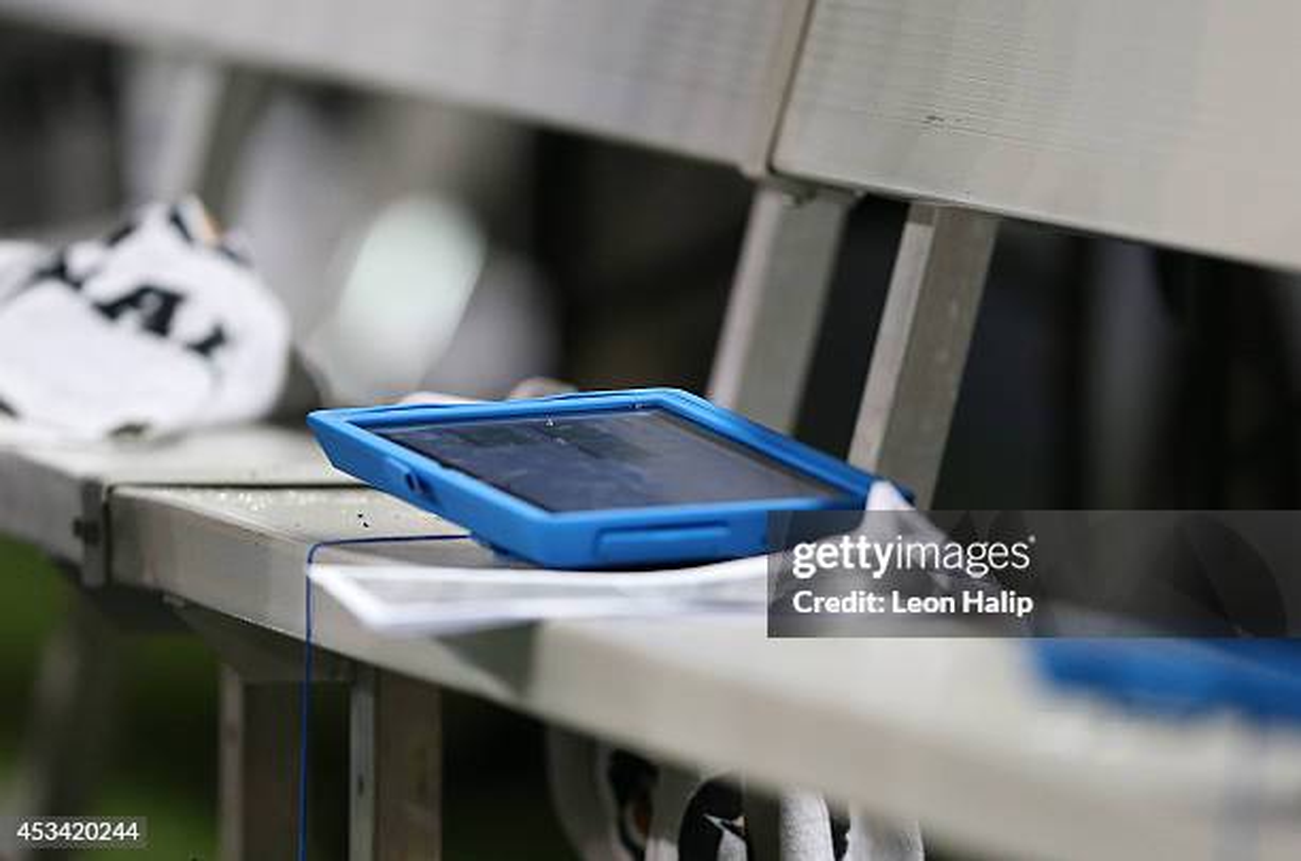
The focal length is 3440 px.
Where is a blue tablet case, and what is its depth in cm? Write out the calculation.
Location: (581, 526)
Edge pixels: (326, 453), (857, 509)
Span in the image = √((857 - 326)² + (509 - 453)²) = 534 px
True span ≈ 28.9 cm
Depth = focal length × true span / span in the image = 3440 × 28.9 / 534 = 186.2 cm
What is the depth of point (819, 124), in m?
2.453
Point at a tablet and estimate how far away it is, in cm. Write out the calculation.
Location: (594, 475)
Edge pixels: (326, 453), (866, 496)
Span in the image = √((866 - 326)² + (496 - 453)²) = 542 px
True span ≈ 30.2 cm
Depth = focal length × true span / span in the image = 3440 × 30.2 / 542 = 191.7 cm
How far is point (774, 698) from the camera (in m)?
1.643
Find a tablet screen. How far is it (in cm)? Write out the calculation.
Location: (609, 462)
Edge pixels: (375, 428), (847, 496)
Span in the image = √((847 - 375)² + (496 - 428)²) = 477 px
True span ≈ 26.9 cm
Depth = focal length × true span / span in the image = 3440 × 26.9 / 477 = 194.0 cm
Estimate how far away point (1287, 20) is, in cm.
201.6
